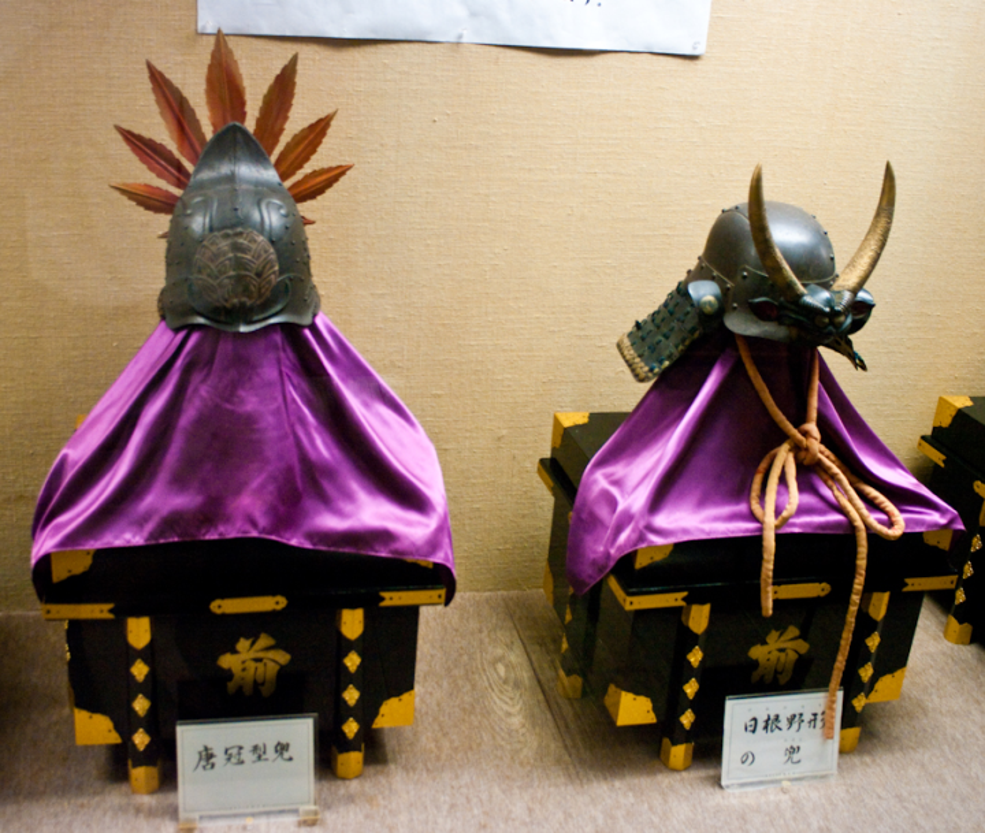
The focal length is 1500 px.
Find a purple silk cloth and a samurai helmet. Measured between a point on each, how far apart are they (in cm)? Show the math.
Purple silk cloth: pixel (249, 453), depth ~ 202.2 cm
Samurai helmet: pixel (233, 204), depth ~ 193.5 cm
Offset in the image plane ~ 32.3 cm
Depth offset = 202.2 - 193.5 = 8.7 cm
Total distance = sqrt(offset in the image plane**2 + depth offset**2) = sqrt(32.3**2 + 8.7**2) = 33.5 cm
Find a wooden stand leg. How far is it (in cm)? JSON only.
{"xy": [141, 709], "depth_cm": 206.7}
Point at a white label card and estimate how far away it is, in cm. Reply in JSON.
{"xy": [245, 766], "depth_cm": 205.4}
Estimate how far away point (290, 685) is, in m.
2.12
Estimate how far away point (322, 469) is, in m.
2.07
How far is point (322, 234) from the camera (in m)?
2.36
